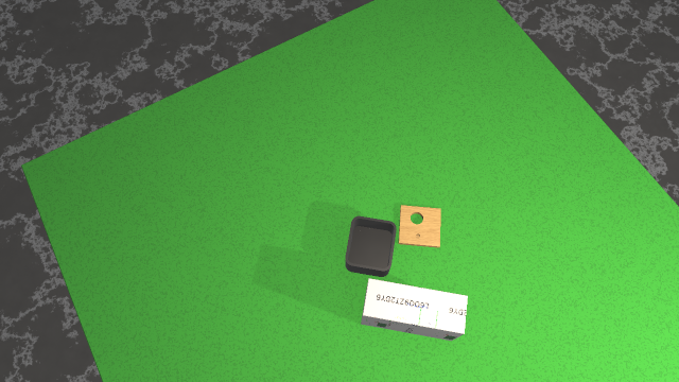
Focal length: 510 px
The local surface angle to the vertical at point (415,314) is 90 deg.
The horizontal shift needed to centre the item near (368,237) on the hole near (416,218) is 9.8cm.
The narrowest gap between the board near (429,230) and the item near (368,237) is 0.8cm.
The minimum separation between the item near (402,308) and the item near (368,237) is 2.6cm.
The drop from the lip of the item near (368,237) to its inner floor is 4.0cm.
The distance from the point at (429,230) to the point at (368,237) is 10.3cm.
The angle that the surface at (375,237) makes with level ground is 0 deg.
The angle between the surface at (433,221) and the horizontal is 0 deg.
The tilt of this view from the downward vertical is 22 deg.
